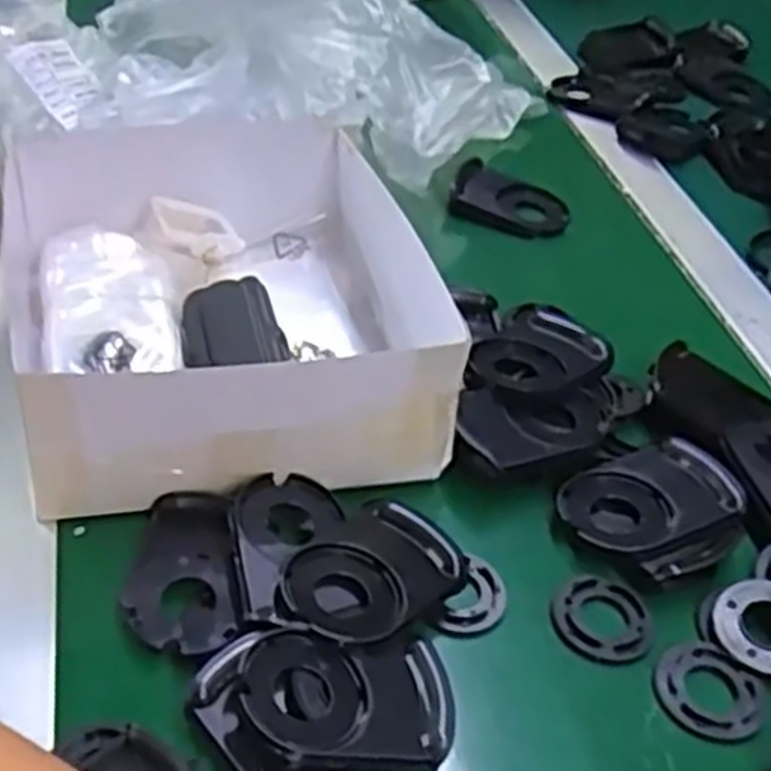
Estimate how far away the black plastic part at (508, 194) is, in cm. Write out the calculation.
Opposite edges: (454, 182), (564, 232)
Real size: about 8.6 cm
Apparent size = sqrt((564 - 454)^2 + (232 - 182)^2) = 121 px
Focal length: about 950 px
Distance = focal length * real size / apparent size = 950 * 8.6 / 121 = 67.5 cm
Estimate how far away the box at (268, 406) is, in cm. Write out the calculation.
Opposite edges: (8, 326), (467, 329)
Real size: about 24.6 cm
Apparent size = sqrt((467 - 8)^2 + (329 - 326)^2) = 459 px
Distance = focal length * real size / apparent size = 950 * 24.6 / 459 = 50.9 cm
